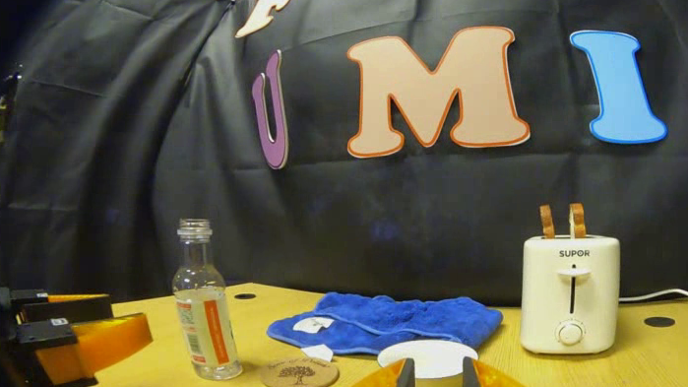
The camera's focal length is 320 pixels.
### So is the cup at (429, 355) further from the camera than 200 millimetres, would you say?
Yes.

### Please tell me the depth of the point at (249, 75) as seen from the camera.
About 916 millimetres.

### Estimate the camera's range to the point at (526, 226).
About 507 millimetres.

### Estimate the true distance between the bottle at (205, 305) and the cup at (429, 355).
About 245 millimetres.

